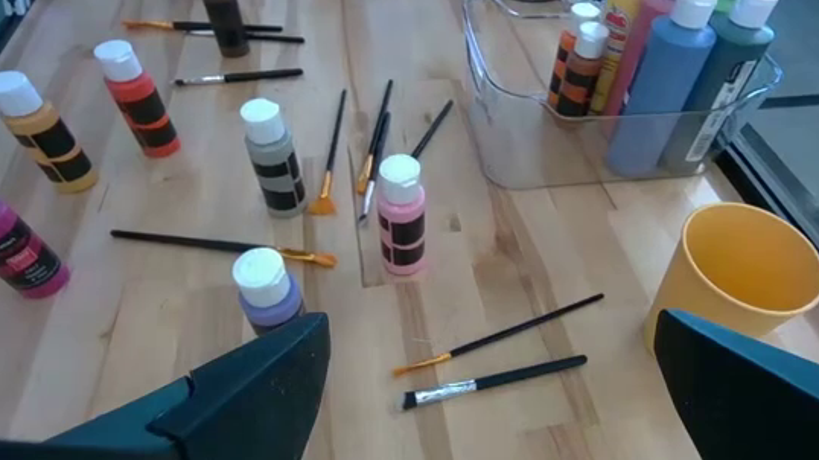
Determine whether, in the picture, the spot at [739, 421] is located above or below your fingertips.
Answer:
below
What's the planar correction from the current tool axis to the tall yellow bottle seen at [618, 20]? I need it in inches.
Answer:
5.4 in right; 3.8 in up
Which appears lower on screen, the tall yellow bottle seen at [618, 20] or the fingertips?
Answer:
the fingertips
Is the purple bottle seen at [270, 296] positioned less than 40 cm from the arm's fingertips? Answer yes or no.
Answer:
yes
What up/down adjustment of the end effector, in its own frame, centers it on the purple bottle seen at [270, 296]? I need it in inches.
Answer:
2.4 in down
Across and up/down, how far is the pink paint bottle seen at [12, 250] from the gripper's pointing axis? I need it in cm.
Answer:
30.4 cm left; 5.7 cm down
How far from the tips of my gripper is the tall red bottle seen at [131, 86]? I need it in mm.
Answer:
around 429 mm
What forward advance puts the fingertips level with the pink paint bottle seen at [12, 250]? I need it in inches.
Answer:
around 8.1 in
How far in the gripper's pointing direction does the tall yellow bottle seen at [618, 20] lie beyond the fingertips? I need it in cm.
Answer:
around 40.1 cm
